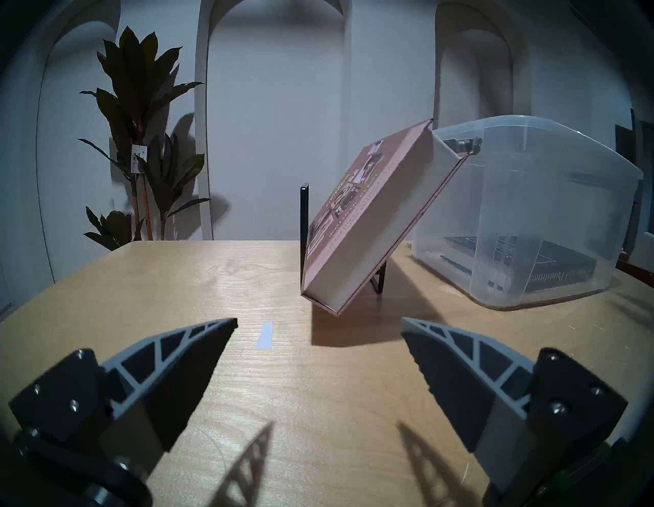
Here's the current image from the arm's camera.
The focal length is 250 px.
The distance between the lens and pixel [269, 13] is 1.190 m.
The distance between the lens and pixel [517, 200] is 0.247 m.
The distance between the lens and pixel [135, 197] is 1.078 m.
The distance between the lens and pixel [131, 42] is 0.727 m.
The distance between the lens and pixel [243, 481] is 0.114 m.
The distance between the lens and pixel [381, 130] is 1.320 m.
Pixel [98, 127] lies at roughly 1.191 m from the camera.
